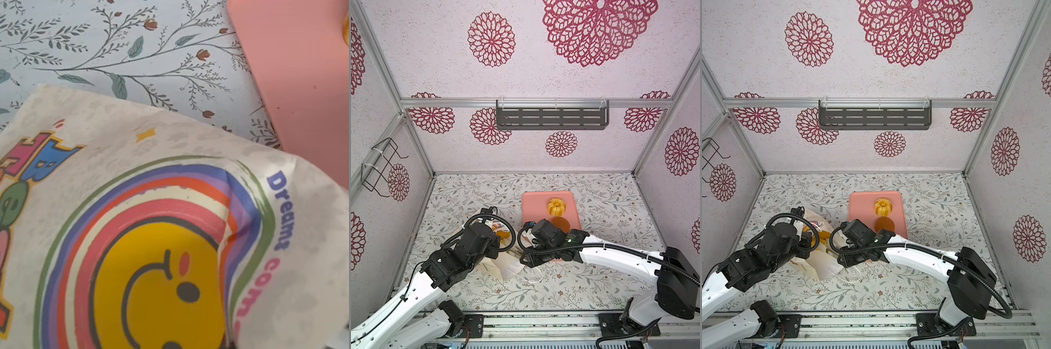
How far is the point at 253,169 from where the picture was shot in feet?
0.424

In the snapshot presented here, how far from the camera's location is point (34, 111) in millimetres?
239

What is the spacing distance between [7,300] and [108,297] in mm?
54

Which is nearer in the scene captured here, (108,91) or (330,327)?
(330,327)

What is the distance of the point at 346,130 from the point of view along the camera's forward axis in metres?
0.355

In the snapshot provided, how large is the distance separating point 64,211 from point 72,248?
0.065ft

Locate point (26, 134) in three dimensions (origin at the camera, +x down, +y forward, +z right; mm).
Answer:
(-22, 226, -81)

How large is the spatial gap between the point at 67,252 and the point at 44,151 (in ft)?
0.238

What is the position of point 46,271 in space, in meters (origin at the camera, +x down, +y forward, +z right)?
(0.034, 0.152, -0.046)

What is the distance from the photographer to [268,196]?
11.9 centimetres

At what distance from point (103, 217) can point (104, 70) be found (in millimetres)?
302

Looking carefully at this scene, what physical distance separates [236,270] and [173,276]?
26 millimetres

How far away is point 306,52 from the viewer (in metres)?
0.397

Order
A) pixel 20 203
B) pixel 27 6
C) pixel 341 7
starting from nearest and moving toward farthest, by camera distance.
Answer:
pixel 20 203 → pixel 341 7 → pixel 27 6

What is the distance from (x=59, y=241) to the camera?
15.5 centimetres

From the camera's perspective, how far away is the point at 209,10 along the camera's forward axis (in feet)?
1.446

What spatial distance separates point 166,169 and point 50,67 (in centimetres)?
32.7

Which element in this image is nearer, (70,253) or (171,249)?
(171,249)

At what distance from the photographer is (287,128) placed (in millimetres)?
363

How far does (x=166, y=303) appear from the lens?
120 millimetres

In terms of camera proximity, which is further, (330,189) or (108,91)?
(108,91)

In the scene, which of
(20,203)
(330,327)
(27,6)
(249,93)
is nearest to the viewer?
(330,327)

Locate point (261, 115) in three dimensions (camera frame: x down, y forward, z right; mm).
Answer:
(-58, 376, 92)
